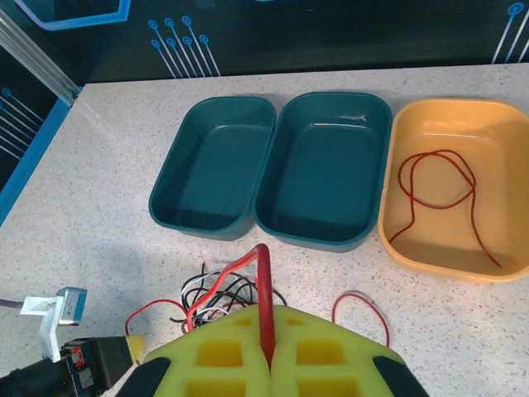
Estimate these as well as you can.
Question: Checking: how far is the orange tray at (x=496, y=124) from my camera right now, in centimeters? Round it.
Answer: 44 cm.

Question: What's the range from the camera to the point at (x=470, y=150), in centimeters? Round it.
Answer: 46 cm.

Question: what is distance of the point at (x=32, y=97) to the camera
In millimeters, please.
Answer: 756 mm.

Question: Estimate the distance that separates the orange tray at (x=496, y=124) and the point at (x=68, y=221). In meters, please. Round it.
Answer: 0.72 m.

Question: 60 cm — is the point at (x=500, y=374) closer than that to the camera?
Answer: Yes.

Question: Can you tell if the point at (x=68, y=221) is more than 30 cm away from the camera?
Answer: Yes.

